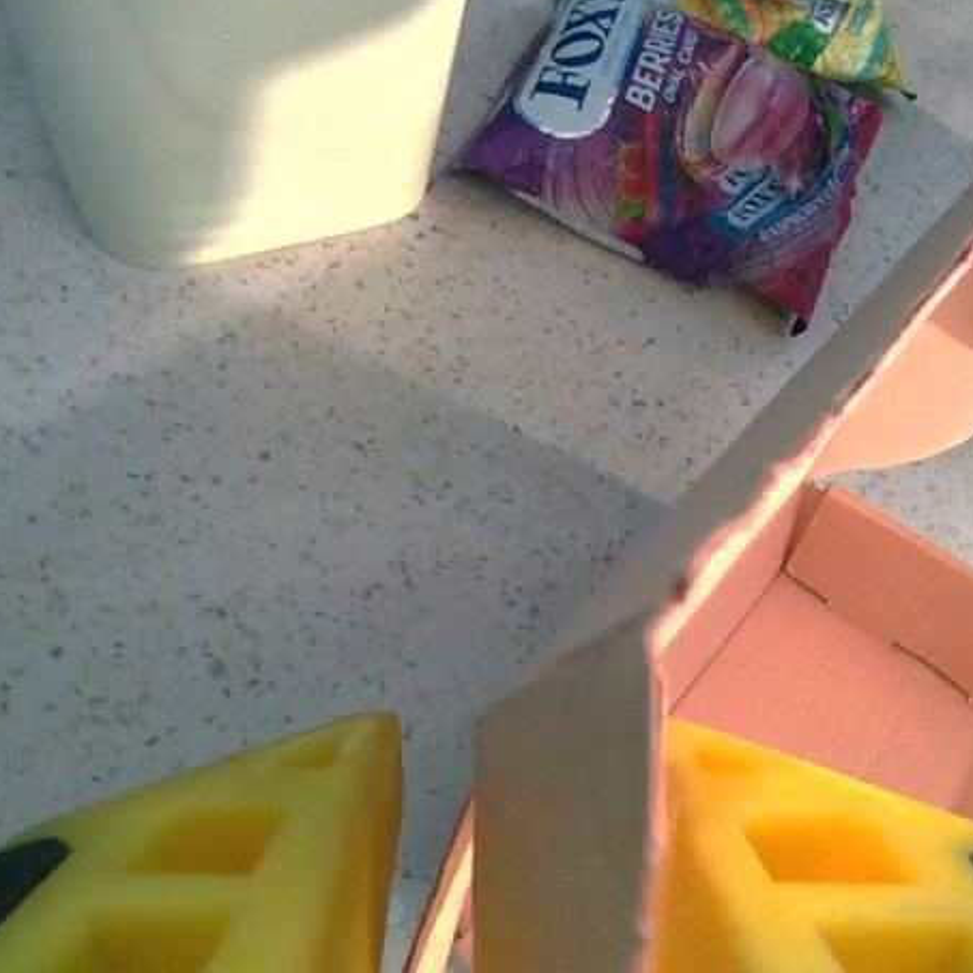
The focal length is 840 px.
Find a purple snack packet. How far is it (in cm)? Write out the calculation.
Position in the image: (673, 144)
Endpoints: (517, 69), (848, 225)
Span in the image = sqrt((848 - 517)^2 + (225 - 69)^2) = 366 px
Actual span: about 13.6 cm
Depth = focal length * actual span / span in the image = 840 * 13.6 / 366 = 31.2 cm
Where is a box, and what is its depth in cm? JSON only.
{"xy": [785, 619], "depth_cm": 24.7}
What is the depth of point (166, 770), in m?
0.199
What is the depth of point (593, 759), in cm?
6.9
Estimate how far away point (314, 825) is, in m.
0.067
